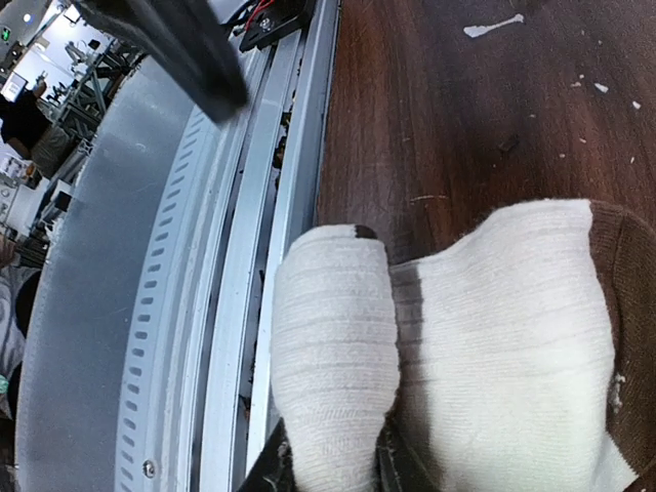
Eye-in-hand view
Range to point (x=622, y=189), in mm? 83 millimetres
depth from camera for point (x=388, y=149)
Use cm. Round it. 14 centimetres
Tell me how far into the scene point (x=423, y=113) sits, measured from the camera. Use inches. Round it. 5 inches
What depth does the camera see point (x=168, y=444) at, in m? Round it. 0.14 metres
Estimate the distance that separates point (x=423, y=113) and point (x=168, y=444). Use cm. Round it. 20 centimetres
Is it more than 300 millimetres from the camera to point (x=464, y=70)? no
